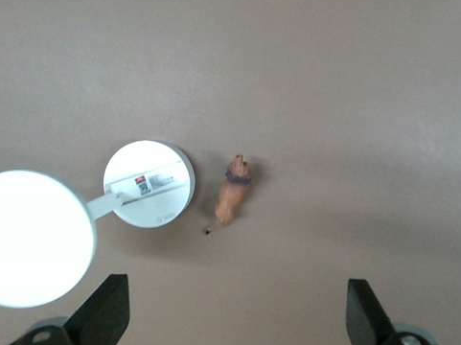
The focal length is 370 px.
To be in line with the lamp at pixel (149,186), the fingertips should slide 144 mm left.
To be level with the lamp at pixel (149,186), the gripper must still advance 344 mm.
